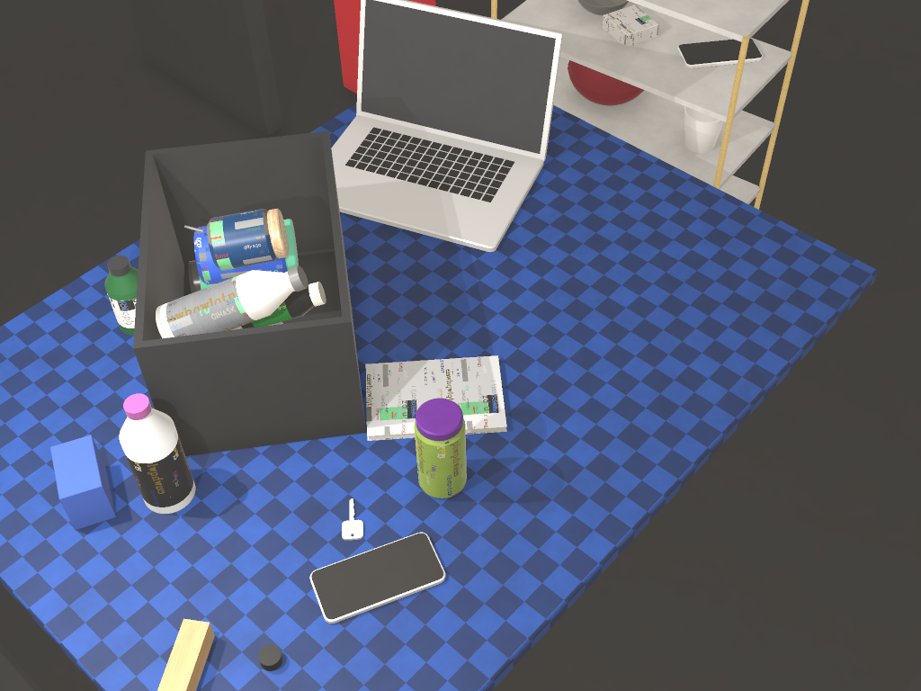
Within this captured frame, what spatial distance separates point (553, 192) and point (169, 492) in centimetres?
80.7

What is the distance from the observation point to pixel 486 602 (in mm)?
1327

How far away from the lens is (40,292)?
2.700 meters

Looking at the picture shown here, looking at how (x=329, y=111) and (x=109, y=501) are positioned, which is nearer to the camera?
(x=109, y=501)

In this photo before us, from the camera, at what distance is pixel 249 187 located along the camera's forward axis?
1.628 m

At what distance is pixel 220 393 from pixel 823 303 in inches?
34.92

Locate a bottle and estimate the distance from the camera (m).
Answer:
(156,456), 1.332 m

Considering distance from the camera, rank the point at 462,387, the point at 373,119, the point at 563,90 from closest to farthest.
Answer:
the point at 462,387 < the point at 373,119 < the point at 563,90

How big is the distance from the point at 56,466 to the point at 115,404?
17.3 cm

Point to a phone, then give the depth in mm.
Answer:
[377,577], 1343 mm

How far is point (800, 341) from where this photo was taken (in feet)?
5.238

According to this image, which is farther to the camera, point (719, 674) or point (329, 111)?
point (329, 111)

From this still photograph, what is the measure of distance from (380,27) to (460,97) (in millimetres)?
177

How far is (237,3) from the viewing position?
2.800 m

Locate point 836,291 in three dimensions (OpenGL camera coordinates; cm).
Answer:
(56.4, 8.0, -166.1)

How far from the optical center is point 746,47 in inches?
74.09

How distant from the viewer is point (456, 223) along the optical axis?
1.761 m

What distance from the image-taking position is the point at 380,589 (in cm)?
133.2

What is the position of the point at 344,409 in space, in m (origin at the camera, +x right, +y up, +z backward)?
(-0.152, -0.085, -1.458)
